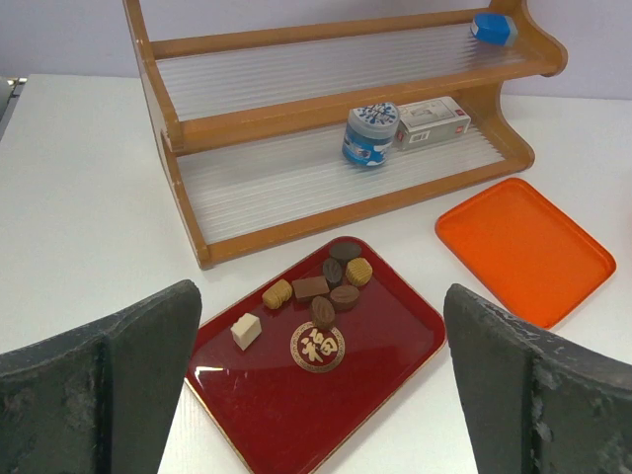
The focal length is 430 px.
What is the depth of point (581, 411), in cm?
6.6
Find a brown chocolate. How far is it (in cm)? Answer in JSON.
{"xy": [308, 286], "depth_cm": 45.3}
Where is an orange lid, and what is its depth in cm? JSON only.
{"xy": [528, 252], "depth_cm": 55.2}
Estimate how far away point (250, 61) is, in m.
0.453
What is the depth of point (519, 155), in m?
0.634
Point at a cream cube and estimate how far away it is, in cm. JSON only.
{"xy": [247, 326], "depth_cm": 41.0}
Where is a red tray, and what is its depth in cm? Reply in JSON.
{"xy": [287, 412], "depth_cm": 39.2}
